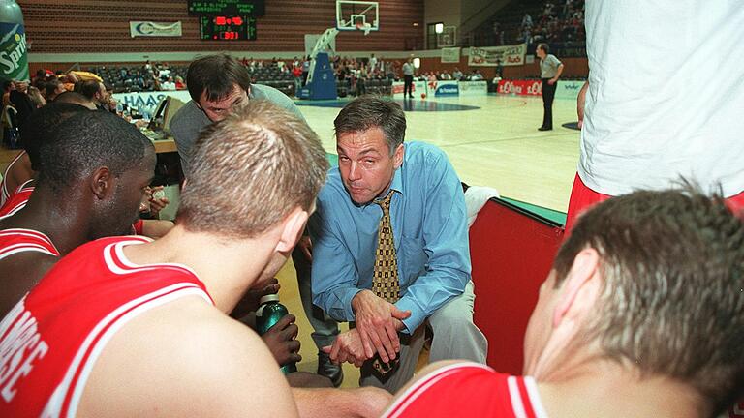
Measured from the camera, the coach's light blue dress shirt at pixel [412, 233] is 1.60 metres away.
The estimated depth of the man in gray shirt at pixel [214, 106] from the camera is 2.03 metres.
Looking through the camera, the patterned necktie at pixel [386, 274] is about 1.61 metres away.
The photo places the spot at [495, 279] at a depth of 1.76 metres.
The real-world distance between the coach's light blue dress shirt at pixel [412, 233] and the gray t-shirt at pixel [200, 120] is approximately 0.94 metres.
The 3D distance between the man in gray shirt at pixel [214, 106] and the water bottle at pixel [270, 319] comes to 0.81 metres.
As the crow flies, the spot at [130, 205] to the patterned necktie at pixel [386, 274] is 0.59 metres.
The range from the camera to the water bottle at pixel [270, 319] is 1.46 metres.
